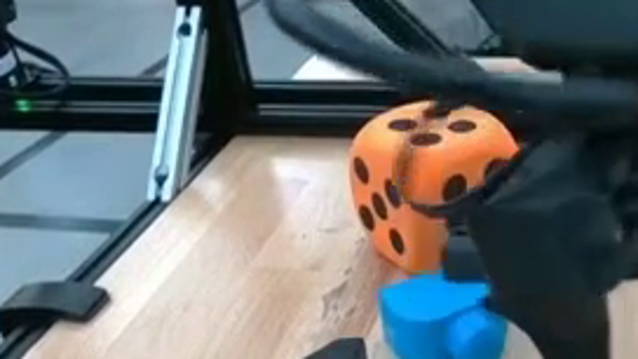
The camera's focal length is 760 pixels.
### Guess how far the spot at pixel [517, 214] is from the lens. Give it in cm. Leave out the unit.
21.0

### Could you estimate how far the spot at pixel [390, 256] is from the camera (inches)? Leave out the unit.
17.3

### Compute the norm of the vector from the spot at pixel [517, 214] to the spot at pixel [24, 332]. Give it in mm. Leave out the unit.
328

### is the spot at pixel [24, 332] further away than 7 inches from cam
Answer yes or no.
Yes

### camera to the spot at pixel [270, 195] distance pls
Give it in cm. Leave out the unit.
54.8

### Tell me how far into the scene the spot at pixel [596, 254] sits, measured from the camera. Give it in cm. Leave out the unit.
20.0

